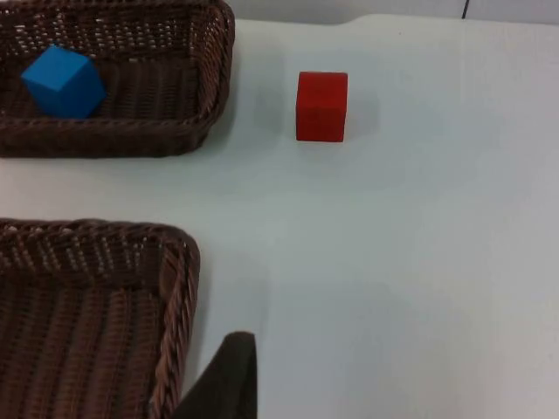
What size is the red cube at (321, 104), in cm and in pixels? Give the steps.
Physical span ≈ 6.7 cm
Opposite edges: (320, 140), (322, 72)
Span in pixels = √((322 − 320)² + (140 − 72)²) = 68 px
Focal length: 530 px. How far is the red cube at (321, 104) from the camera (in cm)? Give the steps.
Depth = focal length × physical span / span in pixels = 530 × 6.7 / 68 = 52.2 cm
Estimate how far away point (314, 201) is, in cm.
50.9
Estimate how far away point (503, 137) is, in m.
0.54
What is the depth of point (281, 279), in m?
0.46
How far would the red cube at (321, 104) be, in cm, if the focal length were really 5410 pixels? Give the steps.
Depth = focal length × physical span / span in pixels = 5410 × 6.7 / 68 = 533.0 cm
